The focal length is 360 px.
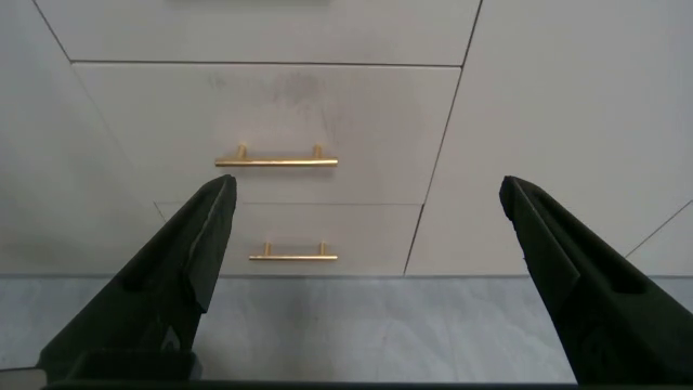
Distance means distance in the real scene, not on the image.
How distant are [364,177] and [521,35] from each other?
276mm

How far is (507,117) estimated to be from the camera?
470 millimetres

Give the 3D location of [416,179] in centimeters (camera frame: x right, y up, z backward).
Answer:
(11.4, 2.3, -56.0)

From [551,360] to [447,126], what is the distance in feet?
1.86

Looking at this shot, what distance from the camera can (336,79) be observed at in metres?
0.41

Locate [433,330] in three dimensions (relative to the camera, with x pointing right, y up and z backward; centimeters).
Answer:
(19.1, -29.2, -75.0)

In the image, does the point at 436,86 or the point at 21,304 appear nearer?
the point at 436,86

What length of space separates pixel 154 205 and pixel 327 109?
1.142 feet

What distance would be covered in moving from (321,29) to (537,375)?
0.75m

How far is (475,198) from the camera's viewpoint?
23.74 inches

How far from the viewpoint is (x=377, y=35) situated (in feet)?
1.23

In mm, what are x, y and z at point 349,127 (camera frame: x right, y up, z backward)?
(7, 89, -470)

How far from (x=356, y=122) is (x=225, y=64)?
0.17 metres

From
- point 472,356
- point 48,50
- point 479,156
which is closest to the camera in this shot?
point 48,50

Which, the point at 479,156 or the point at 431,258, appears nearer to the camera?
the point at 479,156

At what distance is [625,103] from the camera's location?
0.46m

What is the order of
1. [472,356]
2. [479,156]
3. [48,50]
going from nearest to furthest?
[48,50] < [479,156] < [472,356]

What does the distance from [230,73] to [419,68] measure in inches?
8.55

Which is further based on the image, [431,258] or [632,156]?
[431,258]

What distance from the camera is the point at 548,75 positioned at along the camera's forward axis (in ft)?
1.38

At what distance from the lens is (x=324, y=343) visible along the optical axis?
28.90 inches

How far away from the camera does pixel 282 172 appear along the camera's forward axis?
0.53 m

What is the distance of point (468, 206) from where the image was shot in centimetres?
61.9
